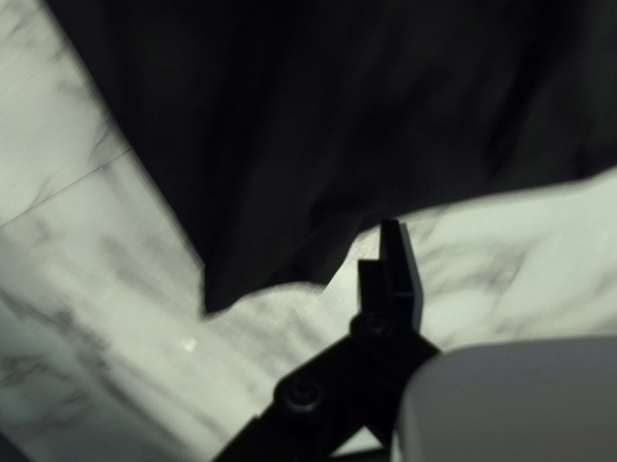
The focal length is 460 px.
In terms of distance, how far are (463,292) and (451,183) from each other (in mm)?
88

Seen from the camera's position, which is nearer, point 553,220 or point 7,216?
point 553,220

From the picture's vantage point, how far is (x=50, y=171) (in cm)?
34.5

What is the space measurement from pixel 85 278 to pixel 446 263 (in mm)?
284

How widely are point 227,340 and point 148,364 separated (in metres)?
0.089

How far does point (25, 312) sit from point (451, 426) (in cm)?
45.0

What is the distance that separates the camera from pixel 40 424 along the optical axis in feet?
1.651

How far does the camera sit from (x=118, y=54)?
0.288 m

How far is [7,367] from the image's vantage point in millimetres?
468

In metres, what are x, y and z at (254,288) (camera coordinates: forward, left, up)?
(0.321, 0.037, -0.040)

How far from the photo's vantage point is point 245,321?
367 millimetres

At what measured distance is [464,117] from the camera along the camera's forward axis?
0.242m

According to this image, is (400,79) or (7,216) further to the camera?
(7,216)

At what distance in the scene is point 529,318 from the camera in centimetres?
30.2

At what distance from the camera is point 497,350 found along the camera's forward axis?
2.92 inches

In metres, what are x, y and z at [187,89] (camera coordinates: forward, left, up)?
(0.283, 0.072, 0.084)

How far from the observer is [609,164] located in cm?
23.7

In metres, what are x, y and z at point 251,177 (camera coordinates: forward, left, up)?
(0.290, 0.035, 0.033)

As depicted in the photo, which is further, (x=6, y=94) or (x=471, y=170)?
(x=6, y=94)

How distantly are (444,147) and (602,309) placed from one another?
155mm

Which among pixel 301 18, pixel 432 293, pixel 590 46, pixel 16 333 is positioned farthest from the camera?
pixel 16 333

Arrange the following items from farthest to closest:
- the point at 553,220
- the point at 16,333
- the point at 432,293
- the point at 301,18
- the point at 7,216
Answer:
the point at 16,333 > the point at 7,216 > the point at 432,293 > the point at 553,220 > the point at 301,18

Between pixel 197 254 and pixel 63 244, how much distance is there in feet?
0.389
